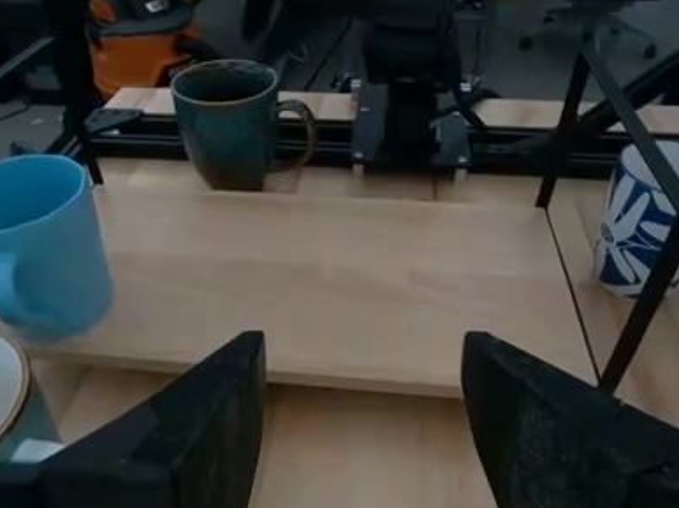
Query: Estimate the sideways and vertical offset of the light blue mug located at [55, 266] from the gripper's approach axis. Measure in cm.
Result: left 17 cm, down 6 cm
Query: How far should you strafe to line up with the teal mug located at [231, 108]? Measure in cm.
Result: left 9 cm
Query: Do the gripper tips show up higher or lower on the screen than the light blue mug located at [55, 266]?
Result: lower
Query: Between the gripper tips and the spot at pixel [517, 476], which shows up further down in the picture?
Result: the spot at pixel [517, 476]
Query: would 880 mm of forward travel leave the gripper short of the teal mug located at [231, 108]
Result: no
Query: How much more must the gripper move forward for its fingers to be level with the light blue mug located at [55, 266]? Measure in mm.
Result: 220 mm
